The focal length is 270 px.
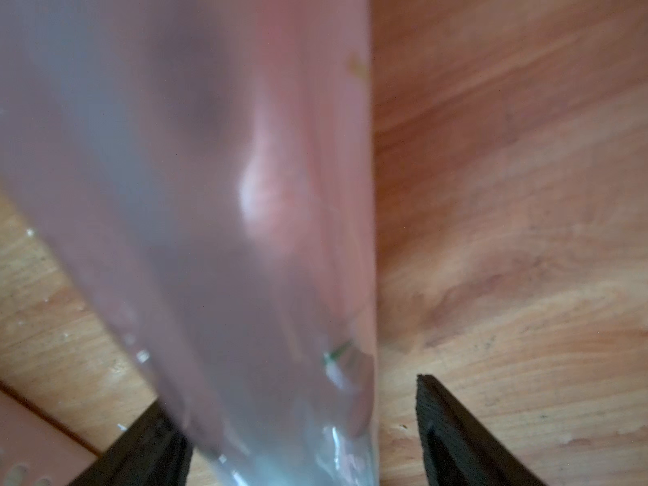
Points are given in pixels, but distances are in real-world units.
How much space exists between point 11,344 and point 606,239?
0.217 meters

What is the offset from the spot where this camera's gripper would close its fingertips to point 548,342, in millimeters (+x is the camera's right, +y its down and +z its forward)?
(84, -16, 5)

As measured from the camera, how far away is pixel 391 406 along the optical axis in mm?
126

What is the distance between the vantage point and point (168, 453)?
7.8 cm

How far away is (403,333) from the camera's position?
101mm

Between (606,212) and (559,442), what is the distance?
125mm

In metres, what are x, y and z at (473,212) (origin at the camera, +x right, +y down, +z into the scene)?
(0.040, -0.008, 0.075)

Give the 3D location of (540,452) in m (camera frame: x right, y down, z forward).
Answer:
(0.111, 0.100, 0.146)

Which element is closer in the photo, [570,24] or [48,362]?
[570,24]

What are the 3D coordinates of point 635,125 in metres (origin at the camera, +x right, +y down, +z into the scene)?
(0.069, -0.024, 0.063)

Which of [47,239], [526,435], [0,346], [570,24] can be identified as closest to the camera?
[570,24]

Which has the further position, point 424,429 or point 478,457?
point 424,429

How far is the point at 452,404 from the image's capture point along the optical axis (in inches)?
3.14

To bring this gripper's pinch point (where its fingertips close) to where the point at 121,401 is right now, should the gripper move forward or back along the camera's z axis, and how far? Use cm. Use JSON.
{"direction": "forward", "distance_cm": 3.5}

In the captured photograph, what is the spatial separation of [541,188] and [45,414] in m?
0.236

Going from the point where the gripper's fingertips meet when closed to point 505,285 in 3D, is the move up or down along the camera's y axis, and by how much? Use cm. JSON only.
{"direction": "up", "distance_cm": 3.7}

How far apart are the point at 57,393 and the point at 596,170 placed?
22.3 centimetres

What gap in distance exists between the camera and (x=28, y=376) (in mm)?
123

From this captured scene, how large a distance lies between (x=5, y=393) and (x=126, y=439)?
0.122 metres

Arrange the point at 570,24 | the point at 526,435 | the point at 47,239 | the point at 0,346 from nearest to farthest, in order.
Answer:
1. the point at 570,24
2. the point at 47,239
3. the point at 0,346
4. the point at 526,435

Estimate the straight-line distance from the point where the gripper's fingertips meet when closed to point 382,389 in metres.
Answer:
0.039

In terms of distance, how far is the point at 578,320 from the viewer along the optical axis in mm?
95

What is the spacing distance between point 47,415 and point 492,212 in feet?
0.737

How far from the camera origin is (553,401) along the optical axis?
0.398 ft

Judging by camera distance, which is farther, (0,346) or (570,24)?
(0,346)

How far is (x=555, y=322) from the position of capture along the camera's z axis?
96mm

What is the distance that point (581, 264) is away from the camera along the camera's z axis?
8.3cm
